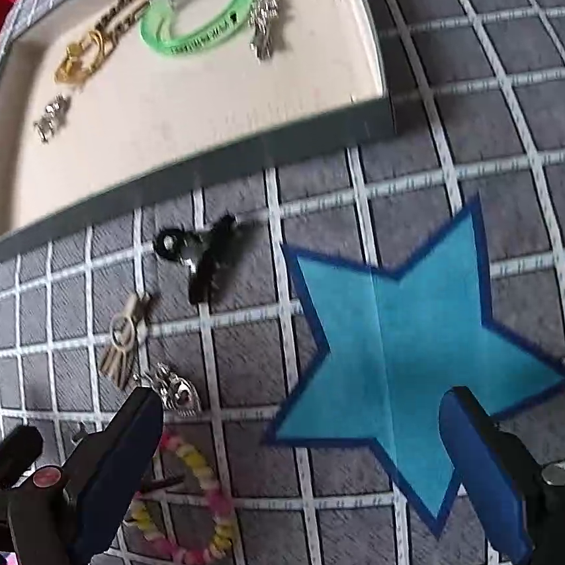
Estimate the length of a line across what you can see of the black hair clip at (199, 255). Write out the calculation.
Real size ≈ 3.2 cm
Opposite edges: (194, 231), (209, 297)
Size in pixels = √((209 - 194)² + (297 - 231)²) = 68 px
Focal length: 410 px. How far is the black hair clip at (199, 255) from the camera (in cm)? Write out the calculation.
Distance from the camera = focal length × real size / size in pixels = 410 × 3.2 / 68 = 19.3 cm
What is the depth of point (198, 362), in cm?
18.6
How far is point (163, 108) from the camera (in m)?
0.211
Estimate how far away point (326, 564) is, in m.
0.155
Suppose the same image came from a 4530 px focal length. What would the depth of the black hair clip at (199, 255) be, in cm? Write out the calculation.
Distance from the camera = focal length × real size / size in pixels = 4530 × 3.2 / 68 = 213.2 cm
